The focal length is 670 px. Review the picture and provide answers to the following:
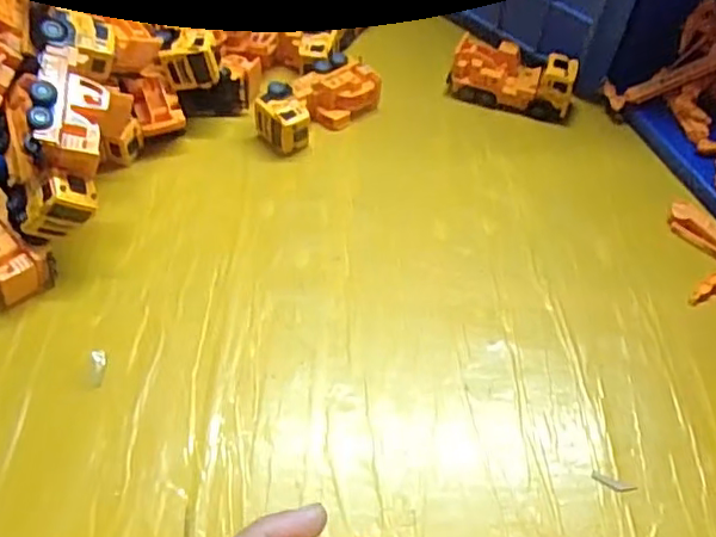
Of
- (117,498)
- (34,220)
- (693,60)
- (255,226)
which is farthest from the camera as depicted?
(693,60)

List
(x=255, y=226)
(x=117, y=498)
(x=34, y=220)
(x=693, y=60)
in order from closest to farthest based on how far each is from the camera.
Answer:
(x=117, y=498) < (x=34, y=220) < (x=255, y=226) < (x=693, y=60)

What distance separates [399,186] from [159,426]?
0.827ft

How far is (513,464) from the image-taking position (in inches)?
15.19

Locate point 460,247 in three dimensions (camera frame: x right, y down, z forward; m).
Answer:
(0.074, -0.015, 0.486)

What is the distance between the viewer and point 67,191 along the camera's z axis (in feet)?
1.346

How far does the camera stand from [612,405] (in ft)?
1.358

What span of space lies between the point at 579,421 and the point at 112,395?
0.923 ft

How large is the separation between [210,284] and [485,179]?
226 millimetres

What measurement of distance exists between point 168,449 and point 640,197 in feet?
1.291

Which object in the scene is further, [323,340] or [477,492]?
[323,340]

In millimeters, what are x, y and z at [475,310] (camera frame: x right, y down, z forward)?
(79, 29, 452)

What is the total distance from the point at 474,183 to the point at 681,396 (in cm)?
21.0

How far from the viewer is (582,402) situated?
0.414 meters

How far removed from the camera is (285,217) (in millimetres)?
501

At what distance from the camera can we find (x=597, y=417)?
1.339 ft

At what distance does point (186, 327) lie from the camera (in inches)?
17.09

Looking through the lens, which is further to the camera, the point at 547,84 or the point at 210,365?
the point at 547,84

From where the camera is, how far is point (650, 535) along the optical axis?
36.7 centimetres

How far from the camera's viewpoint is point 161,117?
1.690 ft

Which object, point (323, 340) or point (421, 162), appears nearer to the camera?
point (323, 340)

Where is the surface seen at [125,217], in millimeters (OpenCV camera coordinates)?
(-169, -37, 487)

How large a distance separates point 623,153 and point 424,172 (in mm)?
171
